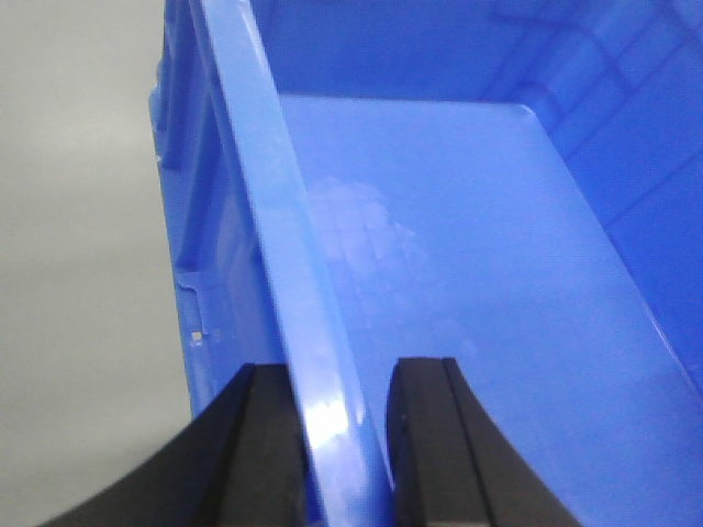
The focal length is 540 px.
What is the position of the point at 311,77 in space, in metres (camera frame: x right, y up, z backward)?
(-0.018, 0.113, -0.382)

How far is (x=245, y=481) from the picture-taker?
7.9cm

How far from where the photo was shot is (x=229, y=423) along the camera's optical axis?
8.9 centimetres

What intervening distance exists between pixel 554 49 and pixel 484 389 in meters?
0.253

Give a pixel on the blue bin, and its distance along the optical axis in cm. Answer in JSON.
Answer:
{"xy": [439, 276], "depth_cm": 35.2}

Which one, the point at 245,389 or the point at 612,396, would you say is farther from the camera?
the point at 612,396

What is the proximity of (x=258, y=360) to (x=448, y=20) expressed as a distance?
299mm

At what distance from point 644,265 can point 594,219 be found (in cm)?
4.9

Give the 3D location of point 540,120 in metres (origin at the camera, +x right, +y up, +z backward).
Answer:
(0.151, 0.088, -0.403)

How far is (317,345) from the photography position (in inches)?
3.87

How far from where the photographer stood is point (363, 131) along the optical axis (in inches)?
15.88

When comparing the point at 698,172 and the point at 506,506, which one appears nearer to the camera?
the point at 506,506

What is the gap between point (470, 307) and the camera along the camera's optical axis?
1.138ft

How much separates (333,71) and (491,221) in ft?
0.496

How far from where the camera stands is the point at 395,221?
0.360 metres

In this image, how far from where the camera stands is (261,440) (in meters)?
0.091

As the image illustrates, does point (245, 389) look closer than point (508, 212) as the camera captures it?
Yes

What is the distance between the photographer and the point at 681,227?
0.361 metres
